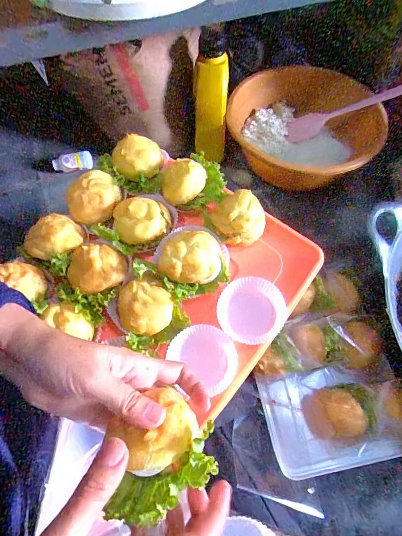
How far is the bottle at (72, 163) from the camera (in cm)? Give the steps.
Edges: (52, 165), (93, 159)
True size ≈ 8.6 cm
Apparent size = √((93 − 52)² + (165 − 159)²) = 41 px
Focal length ≈ 310 px
Distance from the camera = focal length × true size ÷ apparent size = 310 × 8.6 ÷ 41 = 65.0 cm
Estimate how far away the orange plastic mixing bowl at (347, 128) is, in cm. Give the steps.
Edges: (226, 125), (388, 125)
True size ≈ 32.3 cm
Apparent size = 388 − 226 = 162 px
Distance from the camera = focal length × true size ÷ apparent size = 310 × 32.3 ÷ 162 = 61.8 cm
